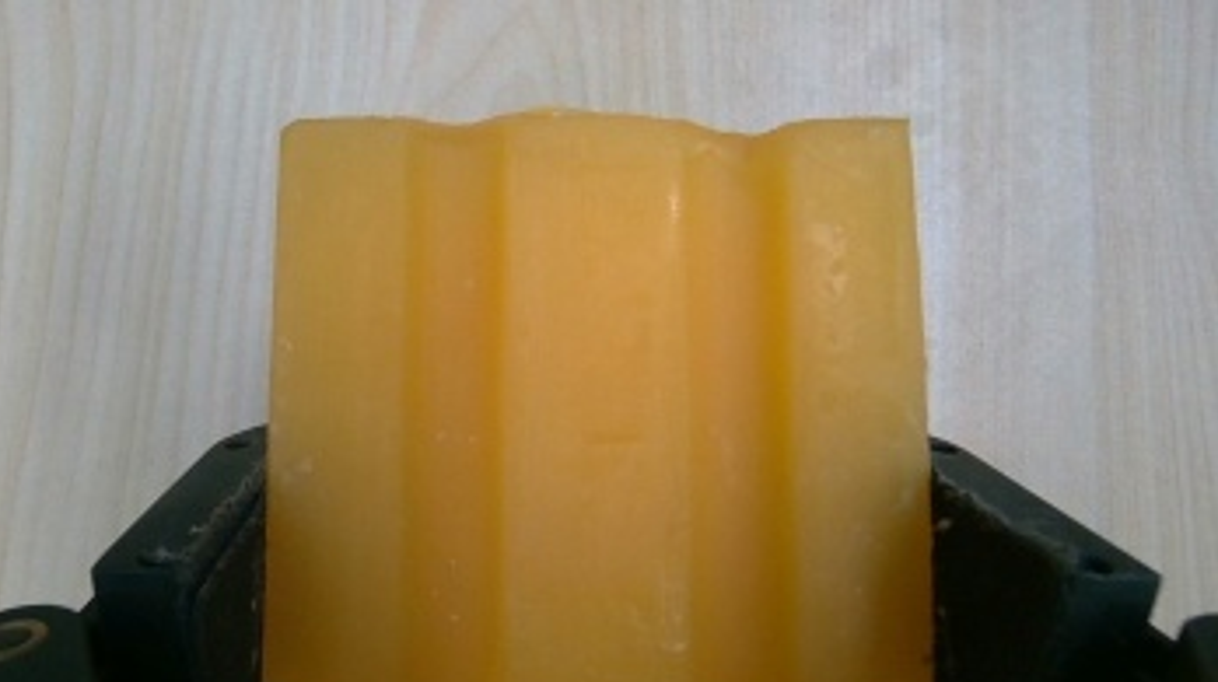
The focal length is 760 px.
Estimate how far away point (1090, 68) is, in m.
0.170
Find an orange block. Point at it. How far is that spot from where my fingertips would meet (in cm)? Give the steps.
Where the fingertips would meet: pixel (576, 470), depth ≈ 11.4 cm
Orange block: pixel (593, 487), depth ≈ 7.3 cm
Ahead = object depth - fingertip depth = 7.3 - 11.4 = -4.1 cm
Right of the fingertips ≈ -0.2 cm
Down from the fingertips ≈ -0.1 cm
Total distance = √(ahead² + right² + down²) = √((-4.1)² + (-0.2)² + (-0.1)²) = 4.1 cm
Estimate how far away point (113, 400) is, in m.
0.170
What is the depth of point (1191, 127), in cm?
16.8
